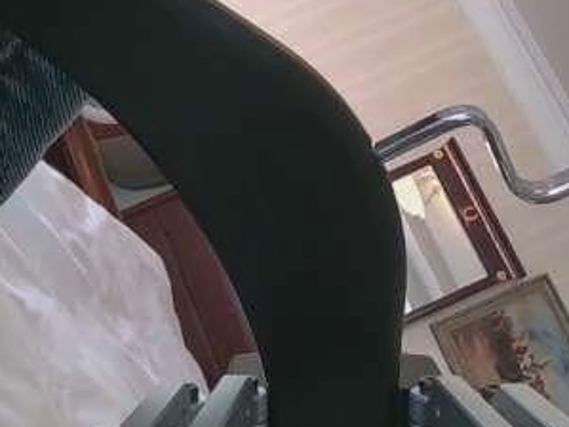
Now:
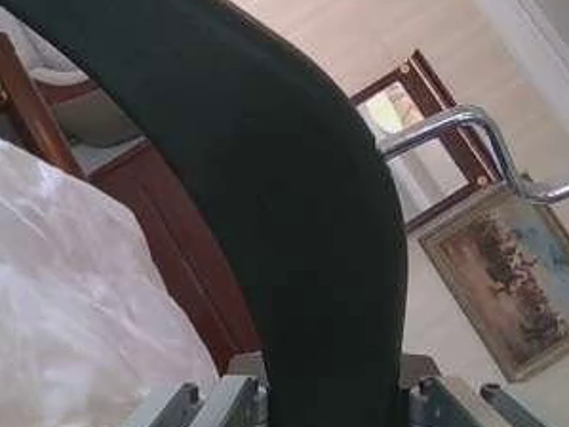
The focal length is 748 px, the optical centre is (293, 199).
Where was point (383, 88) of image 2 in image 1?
[413, 171]
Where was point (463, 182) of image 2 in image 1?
[480, 273]
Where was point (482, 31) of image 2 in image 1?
[519, 128]
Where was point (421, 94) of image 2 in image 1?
[451, 181]
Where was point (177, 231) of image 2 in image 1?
[193, 282]
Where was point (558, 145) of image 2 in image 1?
out of view
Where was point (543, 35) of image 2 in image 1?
out of view
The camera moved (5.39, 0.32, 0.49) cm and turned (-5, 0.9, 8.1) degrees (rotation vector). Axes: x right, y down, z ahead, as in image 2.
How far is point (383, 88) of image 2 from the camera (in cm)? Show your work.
Same point in image 1: (413, 171)
Lens distortion: small
With the camera's turn undone = (413, 171) rotated by (5, -0.9, -8.1) degrees = (392, 90)
Parallax in x = 392 - 383 = 9 px, too small to triangulate
Depth ≈ 366.7 cm
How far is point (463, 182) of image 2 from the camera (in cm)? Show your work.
Same point in image 1: (480, 273)
Lens distortion: small
With the camera's turn undone = (480, 273) rotated by (5, -0.9, -8.1) degrees = (471, 182)
Parallax in x = 471 - 463 = 8 px, too small to triangulate
Depth ≈ 360.0 cm
